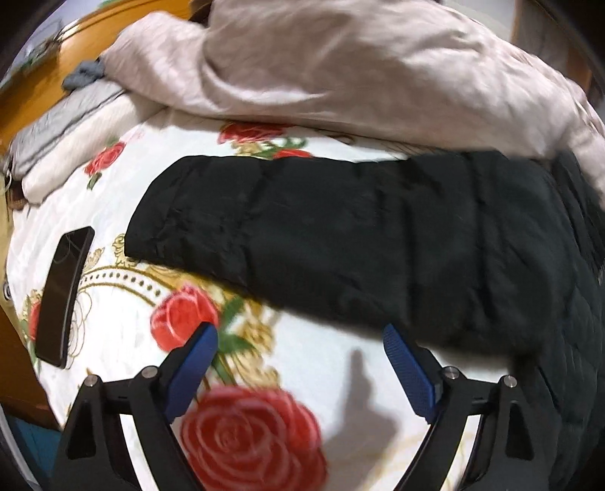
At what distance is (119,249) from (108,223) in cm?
4.8

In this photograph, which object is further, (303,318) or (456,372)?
(303,318)

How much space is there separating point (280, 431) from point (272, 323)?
0.06 meters

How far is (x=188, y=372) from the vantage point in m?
0.08

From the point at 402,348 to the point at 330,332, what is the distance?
0.147 feet

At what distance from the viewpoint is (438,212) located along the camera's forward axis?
0.371 feet

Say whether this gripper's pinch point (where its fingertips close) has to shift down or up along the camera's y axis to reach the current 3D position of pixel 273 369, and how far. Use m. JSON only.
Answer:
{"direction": "down", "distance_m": 0.022}

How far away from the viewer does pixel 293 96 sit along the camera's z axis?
217 mm

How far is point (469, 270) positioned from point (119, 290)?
0.23 meters

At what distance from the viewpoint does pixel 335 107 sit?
0.751ft

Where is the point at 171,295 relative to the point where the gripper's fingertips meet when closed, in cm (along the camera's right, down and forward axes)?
(-8.1, -1.2, 0.1)

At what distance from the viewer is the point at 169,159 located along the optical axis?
0.21 meters

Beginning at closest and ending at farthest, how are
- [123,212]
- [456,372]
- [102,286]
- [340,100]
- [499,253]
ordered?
[456,372], [499,253], [102,286], [123,212], [340,100]

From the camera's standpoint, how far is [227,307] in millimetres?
127

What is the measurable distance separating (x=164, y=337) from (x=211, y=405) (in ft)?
0.17

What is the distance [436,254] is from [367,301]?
44 mm

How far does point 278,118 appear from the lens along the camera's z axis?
23.3 cm

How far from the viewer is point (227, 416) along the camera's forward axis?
0.309 feet

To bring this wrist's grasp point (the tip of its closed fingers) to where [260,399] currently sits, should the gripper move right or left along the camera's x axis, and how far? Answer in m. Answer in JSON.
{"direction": "left", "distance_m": 0.019}

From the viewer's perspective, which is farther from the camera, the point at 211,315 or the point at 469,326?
the point at 211,315

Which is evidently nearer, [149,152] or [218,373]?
[218,373]

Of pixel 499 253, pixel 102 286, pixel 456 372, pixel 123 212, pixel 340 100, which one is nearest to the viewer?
pixel 456 372

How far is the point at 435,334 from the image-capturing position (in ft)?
0.34

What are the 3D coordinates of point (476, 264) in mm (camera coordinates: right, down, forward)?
(94, 3, 98)

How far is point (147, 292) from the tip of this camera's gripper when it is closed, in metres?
0.10

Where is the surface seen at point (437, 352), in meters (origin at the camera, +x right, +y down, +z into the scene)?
(0.083, 0.056, 0.114)

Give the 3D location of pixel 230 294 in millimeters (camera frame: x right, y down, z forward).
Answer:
(-40, 21, 131)
